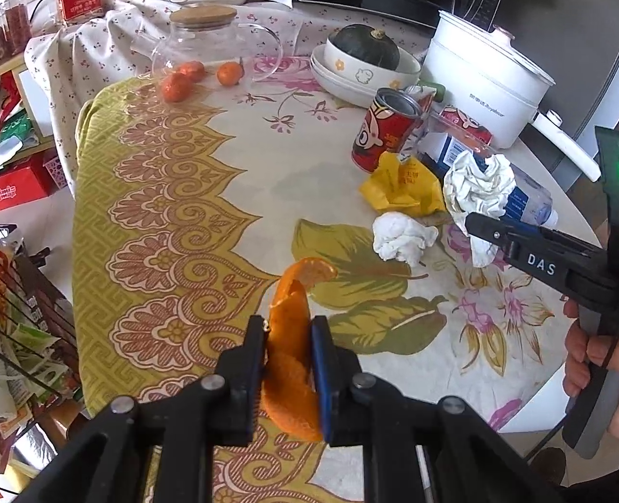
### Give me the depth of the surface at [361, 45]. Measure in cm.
32.7 centimeters

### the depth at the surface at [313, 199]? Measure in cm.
27.7 centimeters

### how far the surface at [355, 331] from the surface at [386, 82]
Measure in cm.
32.5 centimeters

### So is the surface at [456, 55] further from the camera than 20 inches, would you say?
No

